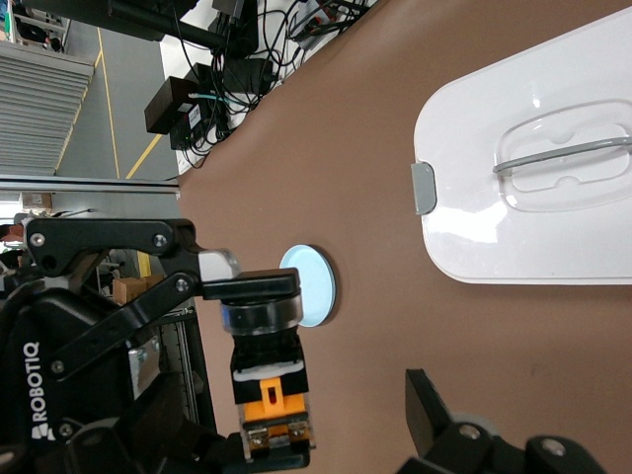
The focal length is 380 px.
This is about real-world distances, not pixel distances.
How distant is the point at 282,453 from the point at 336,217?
2.061 feet

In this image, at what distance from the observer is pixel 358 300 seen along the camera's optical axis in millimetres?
758

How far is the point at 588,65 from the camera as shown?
0.346 meters

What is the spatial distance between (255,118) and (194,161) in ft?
1.106

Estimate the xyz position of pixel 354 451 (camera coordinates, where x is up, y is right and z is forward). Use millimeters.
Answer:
(-442, 74, 786)

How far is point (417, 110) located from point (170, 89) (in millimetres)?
775

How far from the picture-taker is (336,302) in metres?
0.804

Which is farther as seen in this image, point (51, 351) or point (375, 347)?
point (375, 347)

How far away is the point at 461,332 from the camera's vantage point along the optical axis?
1.980 ft

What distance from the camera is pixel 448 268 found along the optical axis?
0.454 m

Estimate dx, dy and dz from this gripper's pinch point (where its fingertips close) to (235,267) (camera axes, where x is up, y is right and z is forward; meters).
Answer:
(0.045, -0.031, 0.029)

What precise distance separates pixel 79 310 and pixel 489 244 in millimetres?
384

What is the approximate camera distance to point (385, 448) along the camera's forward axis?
0.725 metres

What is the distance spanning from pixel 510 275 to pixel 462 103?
19.8 centimetres

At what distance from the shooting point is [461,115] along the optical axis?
43.2cm

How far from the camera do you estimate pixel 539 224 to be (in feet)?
1.249

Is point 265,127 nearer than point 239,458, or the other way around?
point 239,458

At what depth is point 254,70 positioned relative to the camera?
968 millimetres

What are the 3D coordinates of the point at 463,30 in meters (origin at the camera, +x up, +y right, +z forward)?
(0.319, 0.223, 0.580)

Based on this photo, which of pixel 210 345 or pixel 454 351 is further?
pixel 210 345

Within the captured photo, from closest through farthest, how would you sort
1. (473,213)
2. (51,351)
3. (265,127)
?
(51,351) → (473,213) → (265,127)

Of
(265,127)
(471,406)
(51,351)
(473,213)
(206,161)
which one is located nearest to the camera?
(51,351)

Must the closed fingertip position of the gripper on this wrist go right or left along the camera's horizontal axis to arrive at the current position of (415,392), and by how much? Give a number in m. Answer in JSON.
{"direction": "right", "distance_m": 0.044}

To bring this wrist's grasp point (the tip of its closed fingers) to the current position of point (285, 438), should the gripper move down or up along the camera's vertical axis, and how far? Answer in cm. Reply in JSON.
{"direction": "down", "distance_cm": 3.8}

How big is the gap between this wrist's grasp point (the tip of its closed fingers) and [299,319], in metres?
0.035

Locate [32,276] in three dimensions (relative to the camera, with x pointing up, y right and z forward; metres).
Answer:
(-0.024, -0.177, 0.234)

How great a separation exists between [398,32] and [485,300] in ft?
1.561
